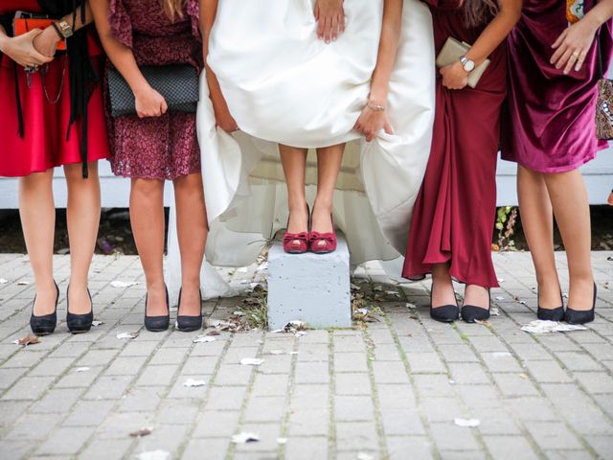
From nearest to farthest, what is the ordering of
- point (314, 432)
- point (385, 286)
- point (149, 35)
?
1. point (314, 432)
2. point (149, 35)
3. point (385, 286)

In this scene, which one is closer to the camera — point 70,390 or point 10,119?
point 70,390

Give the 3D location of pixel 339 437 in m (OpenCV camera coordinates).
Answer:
(0.09, 0.58, 2.17)

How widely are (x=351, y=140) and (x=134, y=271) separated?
198 centimetres

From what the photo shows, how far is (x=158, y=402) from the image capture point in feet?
8.10

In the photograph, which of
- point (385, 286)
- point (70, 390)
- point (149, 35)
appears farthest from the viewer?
point (385, 286)

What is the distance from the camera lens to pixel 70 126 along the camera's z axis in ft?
10.2

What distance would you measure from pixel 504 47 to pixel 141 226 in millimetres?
1724

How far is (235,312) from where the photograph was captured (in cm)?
364

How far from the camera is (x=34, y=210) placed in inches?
127

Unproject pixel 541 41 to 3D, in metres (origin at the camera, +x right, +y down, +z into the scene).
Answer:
(0.98, -0.78, 3.23)

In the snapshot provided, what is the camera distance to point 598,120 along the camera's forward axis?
10.9 ft

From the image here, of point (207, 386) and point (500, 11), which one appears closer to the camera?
point (207, 386)

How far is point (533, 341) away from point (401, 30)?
1.39 m

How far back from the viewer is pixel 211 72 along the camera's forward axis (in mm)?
3135

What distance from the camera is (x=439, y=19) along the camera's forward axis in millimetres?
3365

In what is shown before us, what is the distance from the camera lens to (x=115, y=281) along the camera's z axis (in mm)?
4531

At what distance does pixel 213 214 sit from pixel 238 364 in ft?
2.21

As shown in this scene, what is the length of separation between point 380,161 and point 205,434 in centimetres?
156

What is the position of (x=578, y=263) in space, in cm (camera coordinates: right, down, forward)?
(118, 14, 336)

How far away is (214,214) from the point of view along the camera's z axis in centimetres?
317

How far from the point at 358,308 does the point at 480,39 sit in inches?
51.8
